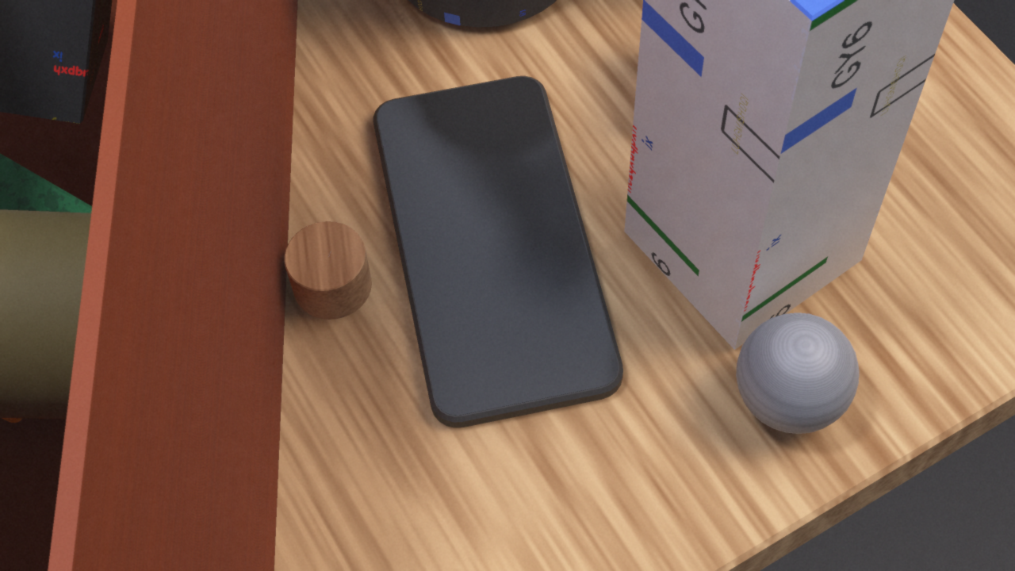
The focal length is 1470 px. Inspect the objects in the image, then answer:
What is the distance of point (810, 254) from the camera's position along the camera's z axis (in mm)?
522

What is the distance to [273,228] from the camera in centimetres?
54.5

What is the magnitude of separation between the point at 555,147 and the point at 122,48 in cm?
26.5

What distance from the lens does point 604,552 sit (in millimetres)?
511

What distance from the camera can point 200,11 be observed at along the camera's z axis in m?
0.43

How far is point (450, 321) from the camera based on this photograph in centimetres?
54.9

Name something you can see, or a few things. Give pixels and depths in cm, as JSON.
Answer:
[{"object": "phone", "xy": [494, 253], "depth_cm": 56.3}, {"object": "ball", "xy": [797, 373], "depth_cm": 49.9}]

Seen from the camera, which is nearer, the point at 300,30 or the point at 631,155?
the point at 631,155

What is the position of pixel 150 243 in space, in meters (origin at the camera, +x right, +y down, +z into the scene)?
(-0.087, -0.010, 0.356)

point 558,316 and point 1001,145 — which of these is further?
point 1001,145

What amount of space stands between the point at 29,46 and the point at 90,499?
206mm

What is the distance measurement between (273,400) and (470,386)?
0.233 feet

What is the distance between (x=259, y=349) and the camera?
50.2cm

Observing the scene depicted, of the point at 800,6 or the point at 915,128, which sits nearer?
the point at 800,6

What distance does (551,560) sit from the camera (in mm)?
510

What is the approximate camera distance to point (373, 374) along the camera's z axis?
1.797ft

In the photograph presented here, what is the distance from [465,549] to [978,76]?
293mm

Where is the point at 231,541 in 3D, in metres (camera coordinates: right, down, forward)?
(-0.083, 0.076, 0.437)
